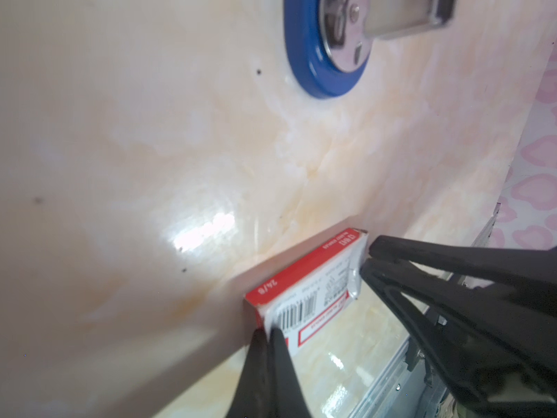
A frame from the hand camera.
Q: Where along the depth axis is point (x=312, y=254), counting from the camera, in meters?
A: 0.107 meters
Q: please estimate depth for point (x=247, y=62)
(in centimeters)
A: 6.4 centimeters
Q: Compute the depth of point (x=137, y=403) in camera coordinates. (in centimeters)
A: 7.2 centimeters
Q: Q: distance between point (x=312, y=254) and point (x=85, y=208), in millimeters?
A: 84 millimeters
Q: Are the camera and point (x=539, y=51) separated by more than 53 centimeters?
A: nope
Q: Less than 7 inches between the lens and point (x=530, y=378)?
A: yep
